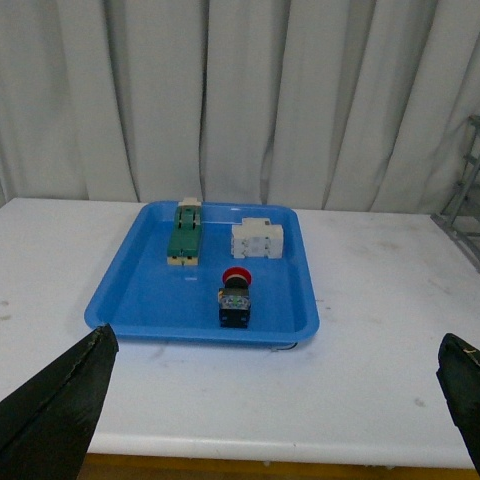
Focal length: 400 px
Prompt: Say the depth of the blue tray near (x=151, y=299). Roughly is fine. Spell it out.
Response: Fifty-two centimetres.

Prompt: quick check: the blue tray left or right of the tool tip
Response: Left.

